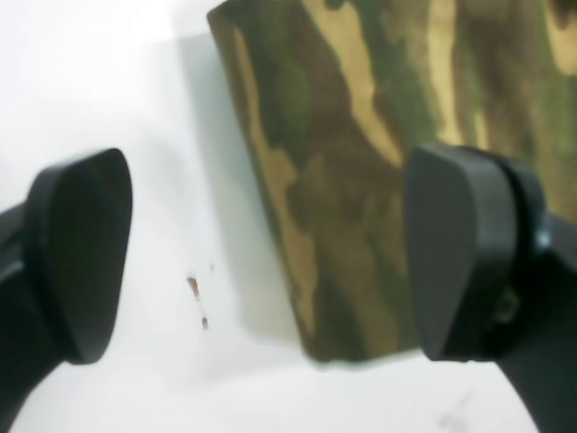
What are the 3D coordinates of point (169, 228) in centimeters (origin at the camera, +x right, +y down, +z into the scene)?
(-4.9, 0.5, 20.7)

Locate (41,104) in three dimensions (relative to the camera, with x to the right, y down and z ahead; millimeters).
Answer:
(-104, -47, 209)

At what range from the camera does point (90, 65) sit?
210 millimetres

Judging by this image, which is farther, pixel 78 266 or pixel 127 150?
pixel 127 150

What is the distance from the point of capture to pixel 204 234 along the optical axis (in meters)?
0.208

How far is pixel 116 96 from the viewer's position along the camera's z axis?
20.9cm

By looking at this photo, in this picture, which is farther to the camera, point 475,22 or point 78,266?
point 475,22

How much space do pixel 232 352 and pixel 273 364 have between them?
0.017 metres

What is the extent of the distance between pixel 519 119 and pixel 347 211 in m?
0.080

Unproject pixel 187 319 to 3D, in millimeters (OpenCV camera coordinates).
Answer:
(-42, 42, 207)

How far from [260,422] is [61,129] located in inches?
5.77

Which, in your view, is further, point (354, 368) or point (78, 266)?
point (354, 368)

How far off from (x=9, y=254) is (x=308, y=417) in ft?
0.521

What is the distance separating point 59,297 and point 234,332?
0.132 meters

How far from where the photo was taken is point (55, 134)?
0.208 meters

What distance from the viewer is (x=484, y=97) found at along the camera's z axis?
196 mm

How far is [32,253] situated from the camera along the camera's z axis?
0.251ft

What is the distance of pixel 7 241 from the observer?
8.0 centimetres

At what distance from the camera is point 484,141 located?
0.193 m

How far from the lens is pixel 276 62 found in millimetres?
184

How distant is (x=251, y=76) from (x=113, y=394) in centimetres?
14.0
